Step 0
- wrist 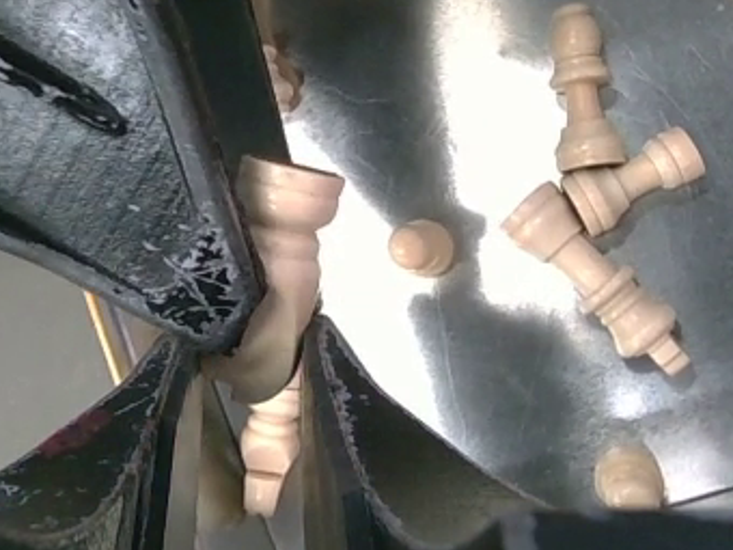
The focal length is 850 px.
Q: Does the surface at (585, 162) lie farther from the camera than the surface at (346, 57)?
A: no
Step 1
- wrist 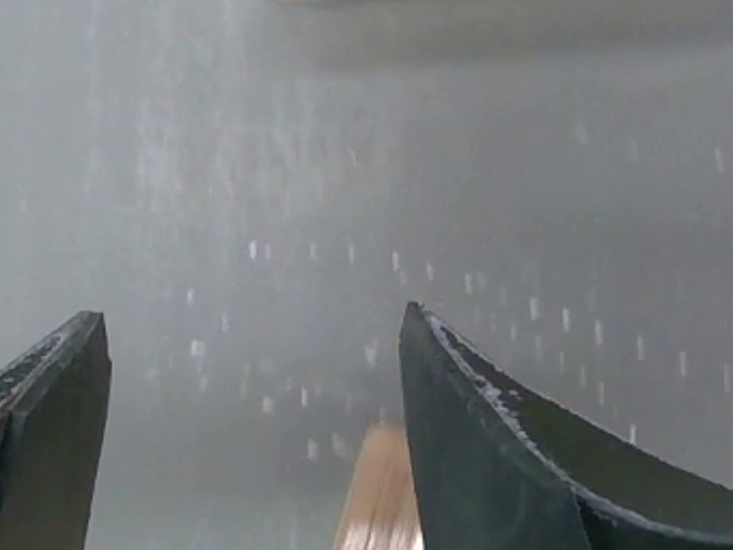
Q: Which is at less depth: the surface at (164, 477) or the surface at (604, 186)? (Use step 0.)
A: Going with the surface at (164, 477).
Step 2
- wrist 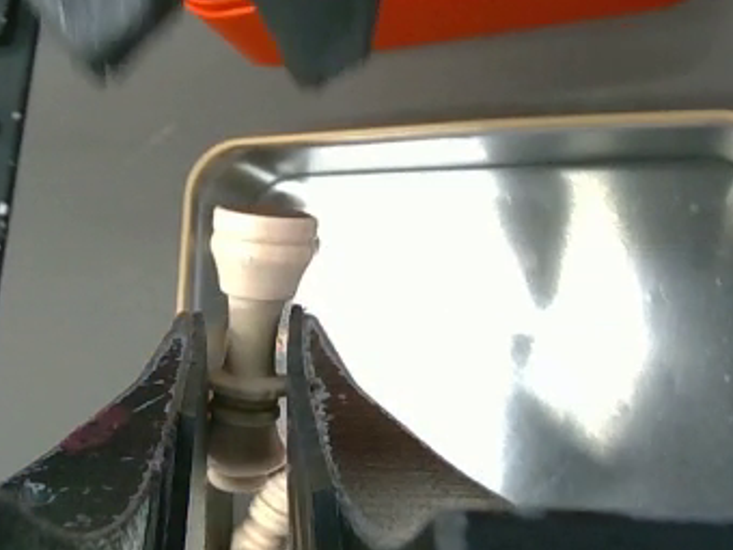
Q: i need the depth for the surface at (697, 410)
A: I'd say 0.279 m.
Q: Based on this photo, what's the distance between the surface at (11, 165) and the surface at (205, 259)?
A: ~0.136 m
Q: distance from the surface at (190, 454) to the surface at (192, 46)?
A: I'd say 0.297 m.
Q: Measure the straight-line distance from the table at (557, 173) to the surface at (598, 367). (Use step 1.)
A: ~0.070 m
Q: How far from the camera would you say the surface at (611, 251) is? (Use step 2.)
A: That's 0.292 m.
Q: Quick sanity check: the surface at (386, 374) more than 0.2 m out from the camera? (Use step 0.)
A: yes
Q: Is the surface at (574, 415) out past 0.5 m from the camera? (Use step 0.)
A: no
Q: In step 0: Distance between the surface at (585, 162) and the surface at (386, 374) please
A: That's roughly 0.079 m.
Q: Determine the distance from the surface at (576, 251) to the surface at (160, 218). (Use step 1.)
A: Just about 0.151 m.
